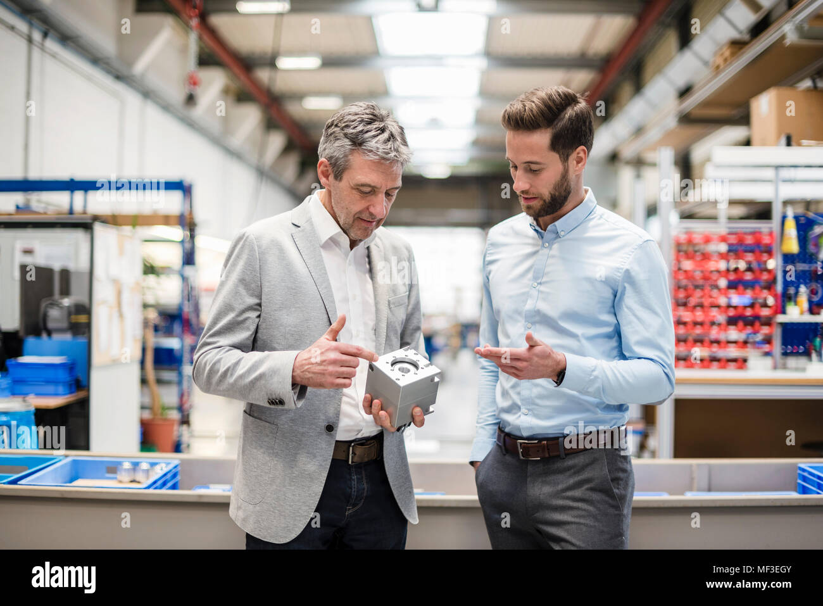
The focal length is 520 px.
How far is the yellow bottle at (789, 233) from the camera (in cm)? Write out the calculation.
Edge pixels: (790, 206), (789, 254)
True span ≈ 33.3 cm
Span in pixels = √((790 - 789)² + (254 - 206)²) = 48 px
Distance = focal length × true span / span in pixels = 520 × 33.3 / 48 = 360.8 cm
